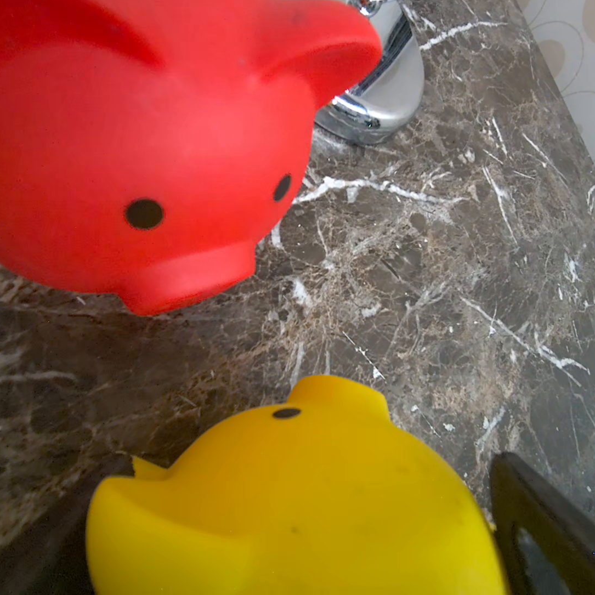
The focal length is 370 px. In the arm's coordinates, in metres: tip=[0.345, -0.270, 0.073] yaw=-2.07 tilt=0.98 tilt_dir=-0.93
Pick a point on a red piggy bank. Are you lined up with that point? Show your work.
Red piggy bank: at (113, 79)
Going straight down, the gripper lands at: (308, 473)
Offset right in the image ≈ -0.059 m
Offset up in the image ≈ 0.062 m
Image right, in the arm's axes = (cos(yaw), sin(yaw)) = (cos(-2.07), sin(-2.07)) = (-0.479, -0.878)
Image up, in the arm's axes = (-sin(yaw), cos(yaw)) = (0.878, -0.479)
Move = offset right × image right + offset up × image up = -0.059 × (-0.479, -0.878) + 0.062 × (0.878, -0.479) = (0.083, 0.022) m
Goal = tip + move = (0.345, -0.270) + (0.083, 0.022) = (0.428, -0.248) m
Distance to move = √(0.083² + 0.022²) = 0.086 m
Lined up (within 0.02 m)? 0.086 ≥ 0.02, so no
